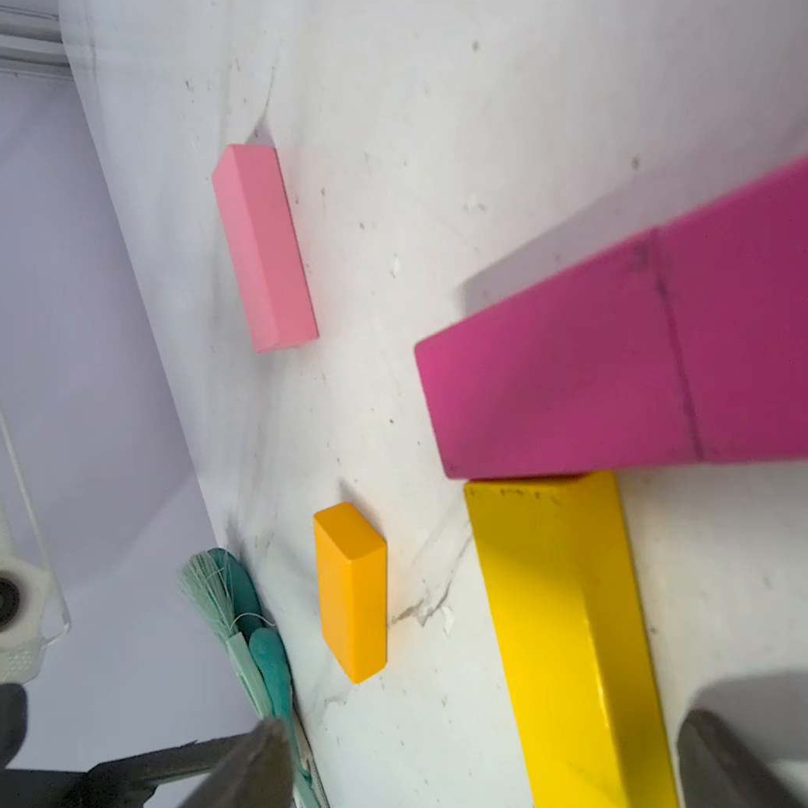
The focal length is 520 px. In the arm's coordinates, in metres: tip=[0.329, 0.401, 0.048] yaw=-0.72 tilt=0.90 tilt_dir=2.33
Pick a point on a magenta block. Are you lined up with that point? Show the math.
Magenta block: at (554, 378)
Spot straight below the gripper: (558, 691)
Gap right in the picture ≈ -0.004 m
Gap up in the picture ≈ 0.060 m
Picture right, in the arm's axes = (cos(yaw), sin(yaw)) = (cos(-0.72), sin(-0.72)) = (0.752, -0.659)
Picture up, in the arm's axes = (-sin(yaw), cos(yaw)) = (0.659, 0.752)
Move = gap right × picture right + gap up × picture up = -0.004 × (0.752, -0.659) + 0.060 × (0.659, 0.752) = (0.037, 0.048) m
New position = tip + move = (0.329, 0.401) + (0.037, 0.048) = (0.366, 0.449) m
Length of the move = √(0.037² + 0.048²) = 0.061 m
Lined up (within 0.02 m)? 0.061 ≥ 0.02, so no
